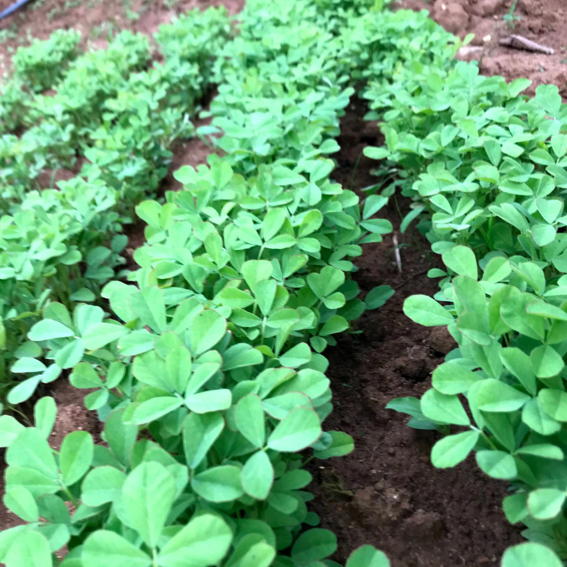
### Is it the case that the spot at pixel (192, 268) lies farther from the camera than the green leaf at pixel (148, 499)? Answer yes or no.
yes

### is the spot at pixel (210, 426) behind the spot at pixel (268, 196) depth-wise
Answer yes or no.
no

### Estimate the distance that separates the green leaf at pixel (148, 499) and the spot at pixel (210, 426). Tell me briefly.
~0.031 m

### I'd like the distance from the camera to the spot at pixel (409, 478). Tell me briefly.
0.274 m from the camera.

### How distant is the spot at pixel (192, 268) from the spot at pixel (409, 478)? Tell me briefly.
Approximately 0.124 m.

